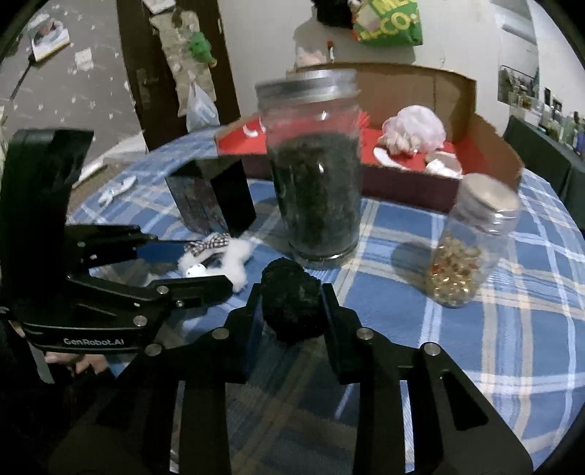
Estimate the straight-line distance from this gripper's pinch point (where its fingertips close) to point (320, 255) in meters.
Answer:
0.038

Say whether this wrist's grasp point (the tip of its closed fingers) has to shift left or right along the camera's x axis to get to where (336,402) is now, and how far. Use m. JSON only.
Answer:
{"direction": "right", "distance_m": 0.023}

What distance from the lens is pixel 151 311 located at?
93 mm

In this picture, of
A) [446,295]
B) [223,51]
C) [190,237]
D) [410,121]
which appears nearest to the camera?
[446,295]

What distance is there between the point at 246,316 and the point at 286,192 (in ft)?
0.244

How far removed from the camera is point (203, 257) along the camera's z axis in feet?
0.538

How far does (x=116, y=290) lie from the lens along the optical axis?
8.8 cm

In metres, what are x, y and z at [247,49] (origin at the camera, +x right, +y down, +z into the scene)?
(-0.306, -1.297, 1.177)

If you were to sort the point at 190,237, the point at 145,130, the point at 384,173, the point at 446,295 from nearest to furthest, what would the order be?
the point at 446,295 < the point at 384,173 < the point at 190,237 < the point at 145,130

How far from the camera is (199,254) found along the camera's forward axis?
163mm

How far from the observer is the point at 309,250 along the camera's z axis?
0.155 meters

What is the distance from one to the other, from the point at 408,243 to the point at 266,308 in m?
0.125

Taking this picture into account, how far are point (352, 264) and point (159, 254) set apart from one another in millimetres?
148

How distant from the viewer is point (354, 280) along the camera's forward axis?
0.151 meters

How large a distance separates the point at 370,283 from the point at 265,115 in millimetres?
124

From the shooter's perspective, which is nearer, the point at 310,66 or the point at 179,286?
the point at 179,286

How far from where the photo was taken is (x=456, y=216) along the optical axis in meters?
0.099

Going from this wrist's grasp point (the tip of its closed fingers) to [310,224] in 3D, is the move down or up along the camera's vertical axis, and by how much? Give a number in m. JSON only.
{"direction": "up", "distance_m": 0.042}

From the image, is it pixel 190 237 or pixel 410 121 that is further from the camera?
pixel 410 121

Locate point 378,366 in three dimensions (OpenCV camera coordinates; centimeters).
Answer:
(2.8, 4.3, 5.9)

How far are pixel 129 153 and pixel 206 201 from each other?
1117 mm

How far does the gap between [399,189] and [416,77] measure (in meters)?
0.283

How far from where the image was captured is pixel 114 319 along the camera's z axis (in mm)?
73

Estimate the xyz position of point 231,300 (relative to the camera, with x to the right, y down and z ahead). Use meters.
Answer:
(-0.042, 0.048, 0.151)

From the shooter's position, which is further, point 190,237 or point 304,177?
point 190,237

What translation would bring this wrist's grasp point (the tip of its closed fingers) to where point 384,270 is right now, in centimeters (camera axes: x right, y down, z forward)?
(6.7, -1.0, 2.3)

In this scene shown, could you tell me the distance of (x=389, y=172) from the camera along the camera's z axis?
0.598ft
